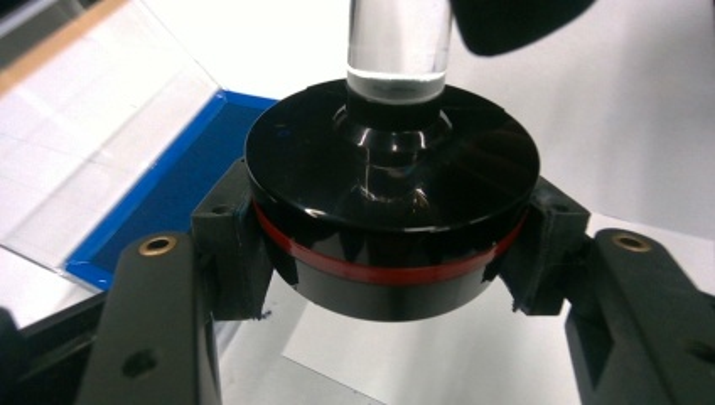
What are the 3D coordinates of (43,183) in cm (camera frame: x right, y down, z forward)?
(-20.6, -1.3, 23.8)

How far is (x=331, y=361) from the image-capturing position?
0.145 meters

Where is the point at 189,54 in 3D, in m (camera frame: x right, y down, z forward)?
(-0.139, -0.122, 0.301)

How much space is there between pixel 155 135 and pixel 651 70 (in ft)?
1.012

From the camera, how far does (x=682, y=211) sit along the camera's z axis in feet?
0.514

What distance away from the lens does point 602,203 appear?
0.165 meters

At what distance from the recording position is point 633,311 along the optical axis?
0.180 feet

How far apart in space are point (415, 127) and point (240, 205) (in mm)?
40

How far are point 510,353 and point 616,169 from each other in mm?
105

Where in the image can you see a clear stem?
(397, 43)

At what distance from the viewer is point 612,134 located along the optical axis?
18.6 centimetres

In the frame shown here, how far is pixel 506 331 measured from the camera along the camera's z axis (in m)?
0.141

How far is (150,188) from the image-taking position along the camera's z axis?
0.647 ft

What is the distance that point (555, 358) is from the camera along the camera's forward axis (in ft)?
0.437

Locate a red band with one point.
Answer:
[388,274]

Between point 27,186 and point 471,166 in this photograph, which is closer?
point 471,166

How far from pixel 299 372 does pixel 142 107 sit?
230 mm

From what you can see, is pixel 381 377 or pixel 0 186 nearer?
pixel 381 377

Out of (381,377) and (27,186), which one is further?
(27,186)
